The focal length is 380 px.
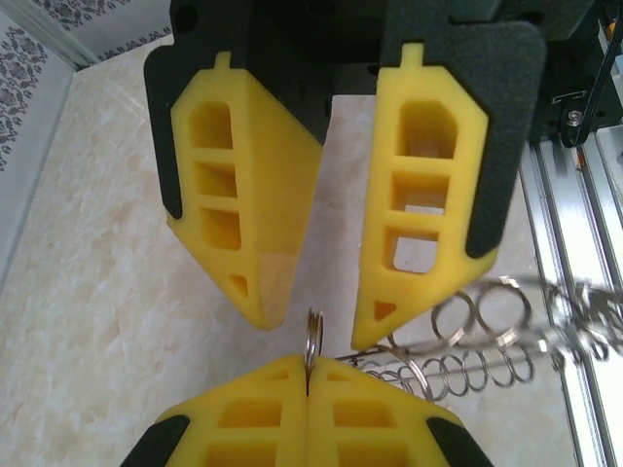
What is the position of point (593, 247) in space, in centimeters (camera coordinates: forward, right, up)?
(29.2, 22.2, -0.8)

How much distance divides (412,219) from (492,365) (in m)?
0.268

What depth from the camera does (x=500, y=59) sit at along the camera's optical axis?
0.062 metres

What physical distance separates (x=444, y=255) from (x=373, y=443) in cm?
3.6

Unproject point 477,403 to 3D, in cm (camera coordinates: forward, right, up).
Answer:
(28.5, 12.9, -12.5)

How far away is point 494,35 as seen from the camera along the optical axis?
61 mm

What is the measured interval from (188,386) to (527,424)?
302mm

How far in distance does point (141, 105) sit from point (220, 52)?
60.4 cm

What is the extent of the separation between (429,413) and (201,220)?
0.063 metres

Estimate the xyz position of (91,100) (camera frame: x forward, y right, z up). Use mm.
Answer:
(673, -378, 241)

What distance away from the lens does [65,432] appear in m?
0.430

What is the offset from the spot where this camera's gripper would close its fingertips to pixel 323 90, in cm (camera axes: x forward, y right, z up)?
(2.9, 0.5, 8.1)

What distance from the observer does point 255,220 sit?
87 millimetres

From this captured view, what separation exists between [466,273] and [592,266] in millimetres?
285

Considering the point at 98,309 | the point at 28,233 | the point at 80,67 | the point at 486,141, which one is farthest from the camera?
the point at 80,67

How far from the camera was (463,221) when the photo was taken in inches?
2.78

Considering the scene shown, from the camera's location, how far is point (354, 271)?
36.1cm

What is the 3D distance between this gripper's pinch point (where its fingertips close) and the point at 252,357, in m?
0.294

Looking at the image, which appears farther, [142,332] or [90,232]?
[90,232]

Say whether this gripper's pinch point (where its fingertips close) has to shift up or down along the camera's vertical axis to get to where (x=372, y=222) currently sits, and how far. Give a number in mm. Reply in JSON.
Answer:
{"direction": "up", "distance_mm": 37}

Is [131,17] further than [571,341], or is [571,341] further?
[131,17]

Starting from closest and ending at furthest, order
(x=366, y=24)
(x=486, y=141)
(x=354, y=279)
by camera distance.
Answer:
(x=486, y=141) → (x=366, y=24) → (x=354, y=279)

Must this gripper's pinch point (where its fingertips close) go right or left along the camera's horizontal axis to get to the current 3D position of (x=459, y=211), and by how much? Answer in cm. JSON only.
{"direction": "right", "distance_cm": 2.8}

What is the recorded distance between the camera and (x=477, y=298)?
311mm

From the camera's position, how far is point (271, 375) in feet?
0.265

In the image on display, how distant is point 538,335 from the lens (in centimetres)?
28.5
